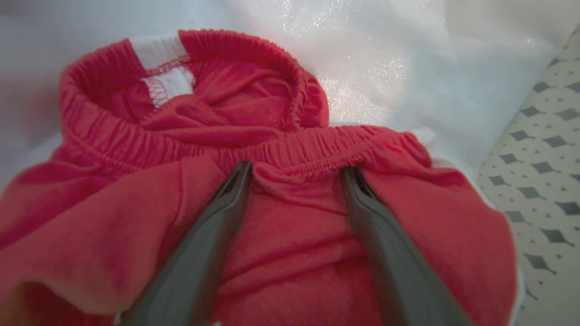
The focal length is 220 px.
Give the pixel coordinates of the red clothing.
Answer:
(281,217)

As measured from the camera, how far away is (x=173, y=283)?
59mm

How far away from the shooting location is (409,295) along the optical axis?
0.182ft

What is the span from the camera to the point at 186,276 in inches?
2.34
